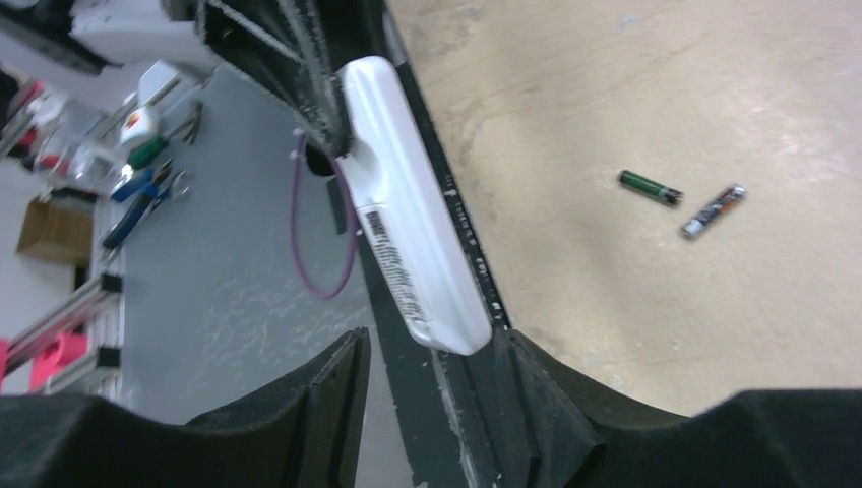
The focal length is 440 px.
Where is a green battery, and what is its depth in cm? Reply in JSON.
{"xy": [651, 188], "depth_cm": 30.0}
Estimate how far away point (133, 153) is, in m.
0.659
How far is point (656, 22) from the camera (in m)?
0.338
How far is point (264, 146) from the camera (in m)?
0.537
